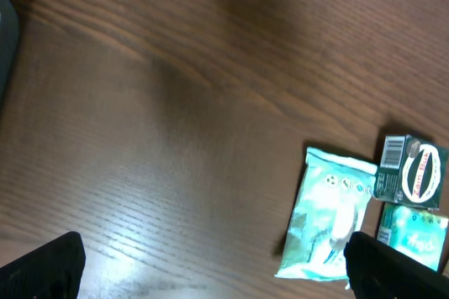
- How many millimetres is the barcode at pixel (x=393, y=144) from the camera along each axis? The axes are x forward, y right, z down; give signed x, y, z.
= (259, 173, -7)
- Compute the position of the white-green package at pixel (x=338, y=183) relative to the camera in millimetres. Axis convention: x forward, y right, z down.
= (247, 114, 29)
